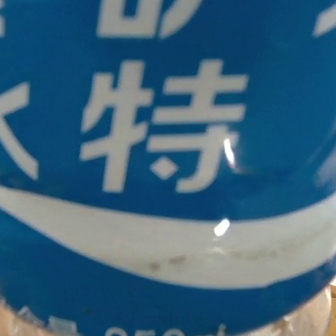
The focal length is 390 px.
**How far away does the surface at (137, 121) sit from the point where this was shot?
A. 28 millimetres
B. 57 millimetres**
B.

**What is the direct line distance between the surface at (275, 291) and the surface at (102, 212)?
A. 17 millimetres
B. 32 millimetres
C. 9 millimetres**
B.

**What depth does the camera see the surface at (110, 295) at?
A. 26 millimetres
B. 39 millimetres
C. 17 millimetres
D. 59 millimetres**
D.

